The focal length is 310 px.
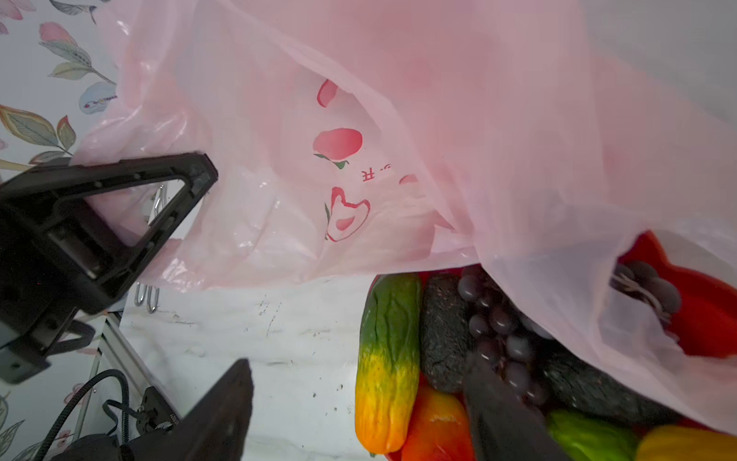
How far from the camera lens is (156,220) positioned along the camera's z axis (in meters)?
0.153

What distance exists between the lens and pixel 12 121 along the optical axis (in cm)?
43.6

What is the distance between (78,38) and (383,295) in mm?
613

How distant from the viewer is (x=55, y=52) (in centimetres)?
43.8

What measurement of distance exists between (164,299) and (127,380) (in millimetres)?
170

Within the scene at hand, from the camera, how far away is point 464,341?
240 millimetres

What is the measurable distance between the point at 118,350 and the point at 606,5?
853 millimetres

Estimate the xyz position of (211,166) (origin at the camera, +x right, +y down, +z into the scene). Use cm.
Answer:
(-8.3, -3.2, 15.7)

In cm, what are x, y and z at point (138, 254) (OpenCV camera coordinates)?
(-11.6, 1.1, 15.2)

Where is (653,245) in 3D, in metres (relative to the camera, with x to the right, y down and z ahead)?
(0.172, 0.008, 0.194)

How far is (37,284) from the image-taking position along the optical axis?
13.0 cm

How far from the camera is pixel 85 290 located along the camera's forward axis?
0.471ft

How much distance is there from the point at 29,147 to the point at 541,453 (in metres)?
0.717

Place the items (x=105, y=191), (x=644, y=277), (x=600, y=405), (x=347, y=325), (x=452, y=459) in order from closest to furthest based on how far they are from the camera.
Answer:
1. (x=105, y=191)
2. (x=644, y=277)
3. (x=600, y=405)
4. (x=452, y=459)
5. (x=347, y=325)

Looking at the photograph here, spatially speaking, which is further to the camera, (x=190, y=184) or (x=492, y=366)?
(x=492, y=366)

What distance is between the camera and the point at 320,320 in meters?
0.368

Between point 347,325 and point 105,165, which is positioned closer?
point 105,165

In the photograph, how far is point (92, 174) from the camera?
0.131 metres

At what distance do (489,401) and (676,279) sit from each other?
18.2 centimetres

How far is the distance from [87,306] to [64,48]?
21.35 inches

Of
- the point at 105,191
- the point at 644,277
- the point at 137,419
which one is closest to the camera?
the point at 105,191

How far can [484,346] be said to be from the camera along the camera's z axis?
22.5 centimetres
